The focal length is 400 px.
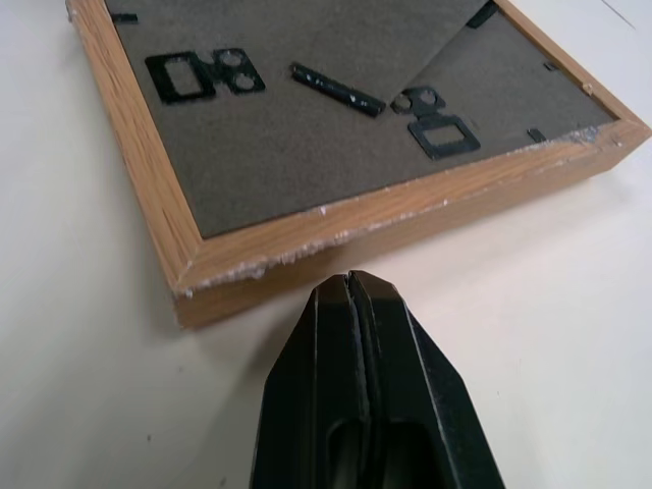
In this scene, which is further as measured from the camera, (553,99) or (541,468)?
(553,99)

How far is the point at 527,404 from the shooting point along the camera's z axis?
102 millimetres

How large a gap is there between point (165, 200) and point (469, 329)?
0.281 ft

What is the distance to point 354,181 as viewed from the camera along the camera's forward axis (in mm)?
100

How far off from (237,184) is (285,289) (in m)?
0.03

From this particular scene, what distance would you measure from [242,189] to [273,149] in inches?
0.64

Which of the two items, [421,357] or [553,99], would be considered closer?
[421,357]

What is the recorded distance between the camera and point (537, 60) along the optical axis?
15.8 cm

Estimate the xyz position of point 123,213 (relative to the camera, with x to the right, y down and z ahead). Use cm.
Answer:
(-5.5, -0.9, 11.2)

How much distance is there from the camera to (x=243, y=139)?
100mm

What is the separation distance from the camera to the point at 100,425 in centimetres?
8.4

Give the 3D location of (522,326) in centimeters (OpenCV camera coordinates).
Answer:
(5.8, 2.4, 11.5)

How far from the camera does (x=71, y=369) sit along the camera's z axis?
0.09m

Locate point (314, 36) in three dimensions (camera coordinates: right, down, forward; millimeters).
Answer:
(-2, -69, 133)

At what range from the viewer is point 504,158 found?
0.12 metres

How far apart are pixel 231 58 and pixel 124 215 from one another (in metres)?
0.06

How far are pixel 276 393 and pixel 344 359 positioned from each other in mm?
12

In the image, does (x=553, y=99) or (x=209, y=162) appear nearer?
(x=209, y=162)

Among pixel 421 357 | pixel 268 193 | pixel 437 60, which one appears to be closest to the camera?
pixel 421 357

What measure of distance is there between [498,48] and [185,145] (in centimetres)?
13.0

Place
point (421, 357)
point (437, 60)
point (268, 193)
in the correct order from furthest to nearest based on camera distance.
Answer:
point (437, 60) → point (268, 193) → point (421, 357)

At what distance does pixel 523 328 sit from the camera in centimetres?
11.4

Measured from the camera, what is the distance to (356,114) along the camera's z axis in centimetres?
11.9
